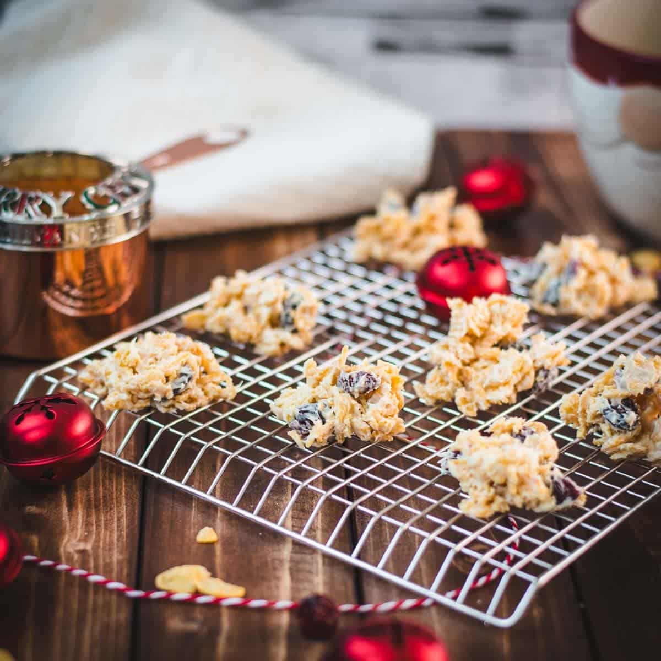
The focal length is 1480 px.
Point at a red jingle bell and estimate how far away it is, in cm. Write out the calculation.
Location: (460, 277)
Opposite edges: (417, 288), (502, 266)
Size in pixels = √((502 - 417)² + (288 - 266)²) = 88 px
Actual size ≈ 3.8 cm
Distance from the camera = focal length × actual size / size in pixels = 1480 × 3.8 / 88 = 63.9 cm
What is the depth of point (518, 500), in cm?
50.6
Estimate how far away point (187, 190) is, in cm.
75.1
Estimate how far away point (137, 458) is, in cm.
56.2
